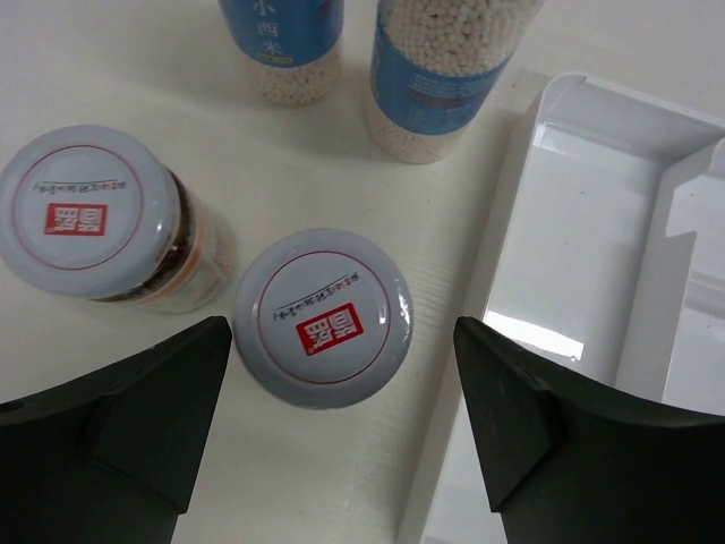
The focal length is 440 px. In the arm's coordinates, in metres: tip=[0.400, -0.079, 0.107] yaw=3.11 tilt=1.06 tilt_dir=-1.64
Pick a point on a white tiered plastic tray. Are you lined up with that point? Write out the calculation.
White tiered plastic tray: pixel (593, 147)
Going straight down, the gripper lands at: (340, 327)
Gap right in the picture ≈ 0.151 m
Gap up in the picture ≈ 0.111 m
Picture right, in the arm's axes = (cos(yaw), sin(yaw)) = (cos(3.11), sin(3.11)) = (-1.000, 0.032)
Picture up, in the arm's axes = (-sin(yaw), cos(yaw)) = (-0.032, -1.000)
Move = gap right × picture right + gap up × picture up = 0.151 × (-1.000, 0.032) + 0.111 × (-0.032, -1.000) = (-0.155, -0.106) m
Target = tip + move = (0.400, -0.079) + (-0.155, -0.106) = (0.245, -0.185) m
Length of the move = √((-0.155)² + (-0.106)²) = 0.188 m
Lined up (within 0.02 m)? 0.188 ≥ 0.02, so no
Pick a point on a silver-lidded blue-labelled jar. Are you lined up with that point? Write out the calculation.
Silver-lidded blue-labelled jar: pixel (288, 39)
Going straight down, the gripper lands at: (340, 327)
Gap right in the picture ≈ -0.023 m
Gap up in the picture ≈ 0.131 m
Picture right, in the arm's axes = (cos(yaw), sin(yaw)) = (cos(3.11), sin(3.11)) = (-1.000, 0.032)
Picture up, in the arm's axes = (-sin(yaw), cos(yaw)) = (-0.032, -1.000)
Move = gap right × picture right + gap up × picture up = -0.023 × (-1.000, 0.032) + 0.131 × (-0.032, -1.000) = (0.019, -0.132) m
Target = tip + move = (0.400, -0.079) + (0.019, -0.132) = (0.419, -0.211) m
Length of the move = √(0.019² + (-0.132)²) = 0.133 m
Lined up (within 0.02 m)? 0.133 ≥ 0.02, so no
